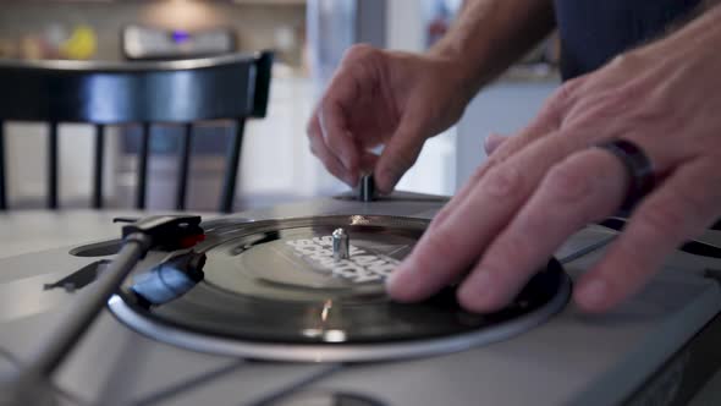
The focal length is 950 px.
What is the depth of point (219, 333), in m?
0.33
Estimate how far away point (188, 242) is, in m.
0.42
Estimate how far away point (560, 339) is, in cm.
34.2
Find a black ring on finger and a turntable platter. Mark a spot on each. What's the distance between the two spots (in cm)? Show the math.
Black ring on finger: pixel (633, 170), depth ~ 36.7 cm
Turntable platter: pixel (323, 296), depth ~ 36.2 cm
Offset in the image plane ~ 12.9 cm
Depth offset = 36.7 - 36.2 = 0.5 cm
Straight-line distance = sqrt(offset in the image plane**2 + depth offset**2) = sqrt(12.9**2 + 0.5**2) = 12.9 cm
